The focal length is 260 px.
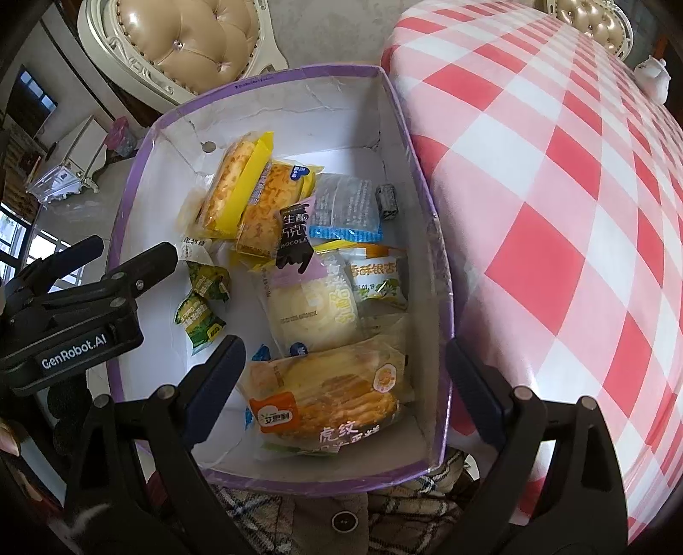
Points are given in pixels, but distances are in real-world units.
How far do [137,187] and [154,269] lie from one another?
14.9cm

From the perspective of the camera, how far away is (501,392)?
0.222 ft

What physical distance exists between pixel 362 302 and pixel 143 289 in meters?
0.16

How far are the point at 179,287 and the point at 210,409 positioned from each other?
0.23 meters

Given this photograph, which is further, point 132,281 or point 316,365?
point 316,365

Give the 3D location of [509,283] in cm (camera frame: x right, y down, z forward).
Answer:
(8.1, 0.8, 11.1)

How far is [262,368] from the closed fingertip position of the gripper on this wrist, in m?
0.07

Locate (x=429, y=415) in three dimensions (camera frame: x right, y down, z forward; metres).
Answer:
(0.053, 0.093, 0.140)

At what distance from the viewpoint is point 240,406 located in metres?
0.23

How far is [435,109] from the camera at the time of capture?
0.502 ft

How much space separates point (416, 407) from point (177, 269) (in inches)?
10.92

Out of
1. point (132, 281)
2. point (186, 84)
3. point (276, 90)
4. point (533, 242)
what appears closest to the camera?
point (132, 281)

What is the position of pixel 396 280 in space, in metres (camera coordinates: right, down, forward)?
(0.044, 0.012, 0.219)

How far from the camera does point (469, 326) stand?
0.12 metres

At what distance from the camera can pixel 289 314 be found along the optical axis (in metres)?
0.19

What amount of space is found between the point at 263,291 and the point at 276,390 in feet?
0.27

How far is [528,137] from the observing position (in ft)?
0.46

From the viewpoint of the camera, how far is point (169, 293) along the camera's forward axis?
0.24 meters

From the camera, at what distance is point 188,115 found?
0.678 ft

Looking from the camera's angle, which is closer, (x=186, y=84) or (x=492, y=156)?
(x=492, y=156)

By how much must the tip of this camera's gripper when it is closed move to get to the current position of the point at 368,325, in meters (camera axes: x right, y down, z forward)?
(0.018, 0.011, 0.079)

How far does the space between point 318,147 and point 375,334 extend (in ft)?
0.72

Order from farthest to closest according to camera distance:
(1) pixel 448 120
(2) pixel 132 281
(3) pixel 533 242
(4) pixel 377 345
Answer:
(4) pixel 377 345
(1) pixel 448 120
(3) pixel 533 242
(2) pixel 132 281

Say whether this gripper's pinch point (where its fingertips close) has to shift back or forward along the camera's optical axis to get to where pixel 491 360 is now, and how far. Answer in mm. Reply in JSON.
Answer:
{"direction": "back", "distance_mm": 20}

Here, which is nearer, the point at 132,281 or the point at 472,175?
the point at 132,281

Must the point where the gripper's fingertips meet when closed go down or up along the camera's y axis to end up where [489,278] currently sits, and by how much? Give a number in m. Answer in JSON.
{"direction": "up", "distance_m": 0.030}

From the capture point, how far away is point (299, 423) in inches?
5.18
